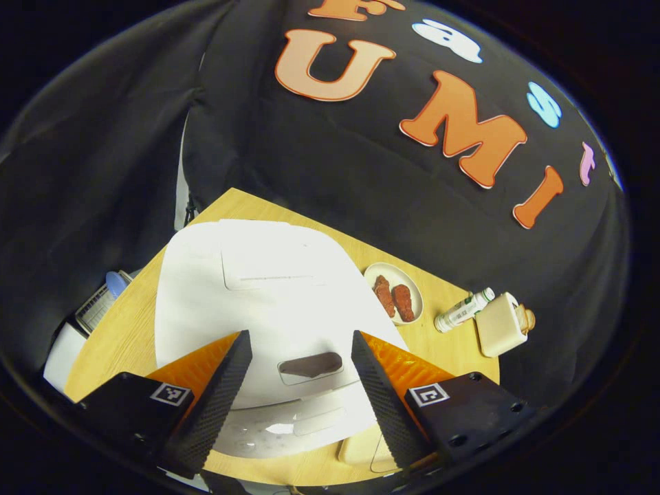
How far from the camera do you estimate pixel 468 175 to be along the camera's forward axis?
55.3 cm

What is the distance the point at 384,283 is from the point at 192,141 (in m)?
0.855

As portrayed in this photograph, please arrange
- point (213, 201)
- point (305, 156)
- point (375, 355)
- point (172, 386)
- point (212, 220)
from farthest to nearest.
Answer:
point (213, 201), point (305, 156), point (212, 220), point (375, 355), point (172, 386)

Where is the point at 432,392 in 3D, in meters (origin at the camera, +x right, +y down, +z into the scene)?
(0.048, 0.069, 0.067)

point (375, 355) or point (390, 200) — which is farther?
point (390, 200)

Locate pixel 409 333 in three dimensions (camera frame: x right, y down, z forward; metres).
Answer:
(0.204, 0.238, 0.484)

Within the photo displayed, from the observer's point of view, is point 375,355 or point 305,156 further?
point 305,156

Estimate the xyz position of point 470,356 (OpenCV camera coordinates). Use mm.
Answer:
(472, 385, 518)

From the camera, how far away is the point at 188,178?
725 mm

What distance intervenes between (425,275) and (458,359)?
1.178ft

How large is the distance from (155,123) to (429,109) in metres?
0.811

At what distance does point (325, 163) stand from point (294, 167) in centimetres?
9.9

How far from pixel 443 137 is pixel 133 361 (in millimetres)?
906

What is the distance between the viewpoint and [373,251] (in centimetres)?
69.6

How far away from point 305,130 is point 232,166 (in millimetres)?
313

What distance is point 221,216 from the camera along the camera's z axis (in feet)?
1.639

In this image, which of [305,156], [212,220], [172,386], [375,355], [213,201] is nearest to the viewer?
[172,386]

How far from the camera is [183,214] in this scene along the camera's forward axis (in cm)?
84.3

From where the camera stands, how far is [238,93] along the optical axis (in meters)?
0.491

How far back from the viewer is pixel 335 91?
463 millimetres

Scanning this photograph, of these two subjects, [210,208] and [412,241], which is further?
[412,241]

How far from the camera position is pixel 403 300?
558mm

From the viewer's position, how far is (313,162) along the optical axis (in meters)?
0.617
